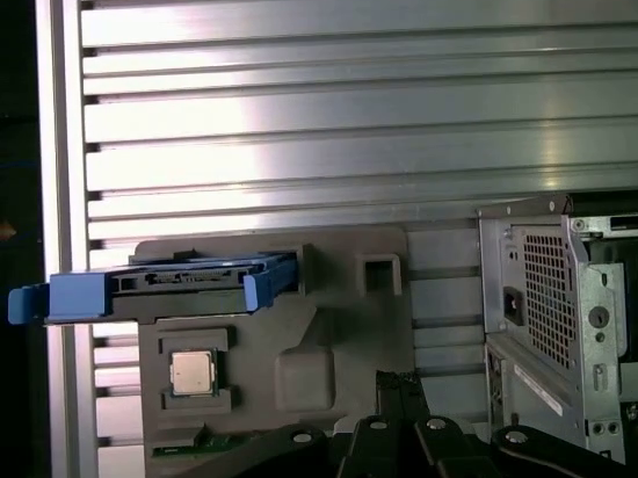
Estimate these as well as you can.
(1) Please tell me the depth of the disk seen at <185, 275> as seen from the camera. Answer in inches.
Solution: 8.7 in
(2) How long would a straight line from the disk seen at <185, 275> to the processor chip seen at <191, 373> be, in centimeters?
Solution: 16.6 cm
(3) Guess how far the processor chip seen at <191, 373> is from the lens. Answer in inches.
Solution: 13.7 in
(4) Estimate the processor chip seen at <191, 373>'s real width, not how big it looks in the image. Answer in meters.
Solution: 0.034 m
